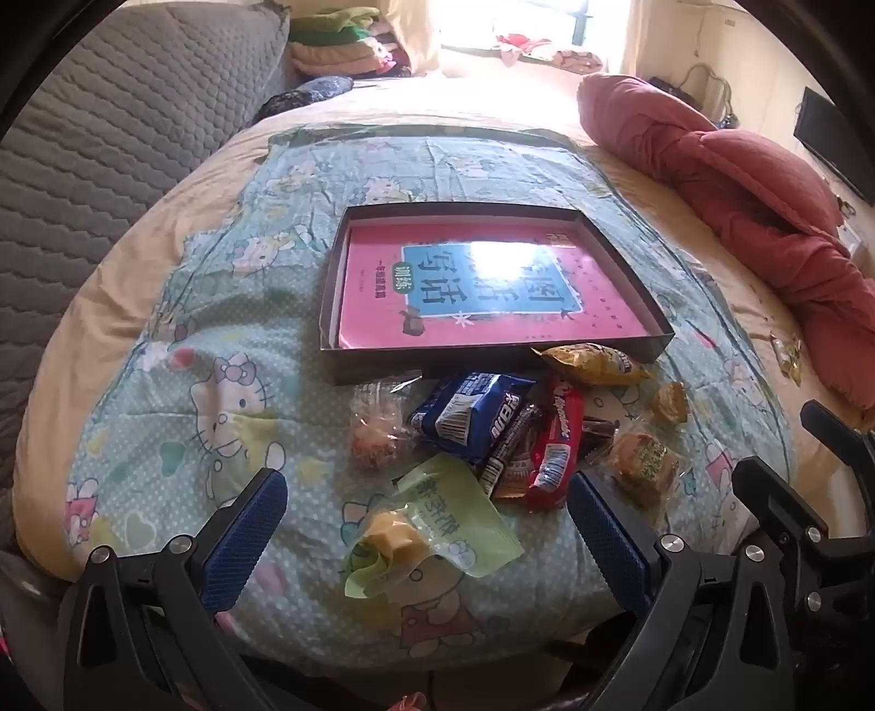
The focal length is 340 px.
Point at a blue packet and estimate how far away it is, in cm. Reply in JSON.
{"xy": [466, 413], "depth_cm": 18.9}
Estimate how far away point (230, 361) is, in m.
0.237
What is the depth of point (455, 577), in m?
0.168
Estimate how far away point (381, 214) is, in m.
0.364
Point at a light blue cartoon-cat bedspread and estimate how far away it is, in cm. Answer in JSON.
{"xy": [220, 391], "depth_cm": 21.7}
